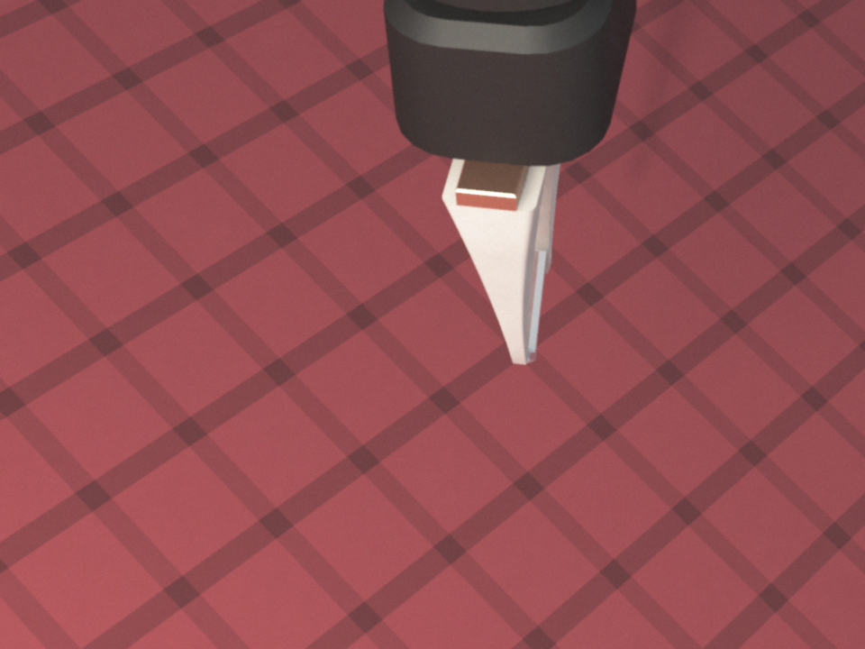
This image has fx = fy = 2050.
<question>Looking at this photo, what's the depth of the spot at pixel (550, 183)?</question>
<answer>60.7 cm</answer>
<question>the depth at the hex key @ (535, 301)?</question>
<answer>62.6 cm</answer>
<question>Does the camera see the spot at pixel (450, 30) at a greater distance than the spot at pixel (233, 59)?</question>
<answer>No</answer>
